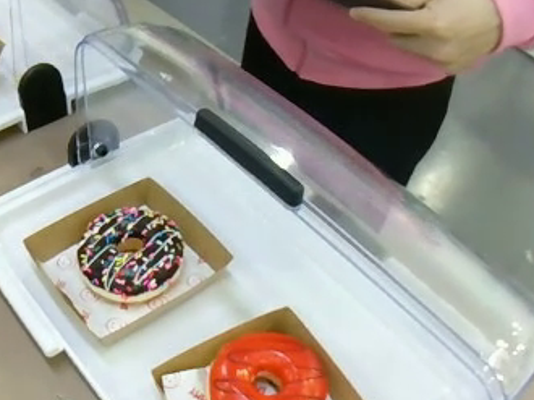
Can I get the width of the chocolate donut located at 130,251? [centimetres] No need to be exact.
9cm.
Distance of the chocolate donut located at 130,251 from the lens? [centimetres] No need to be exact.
50cm.
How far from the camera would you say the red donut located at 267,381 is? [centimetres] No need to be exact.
44cm.
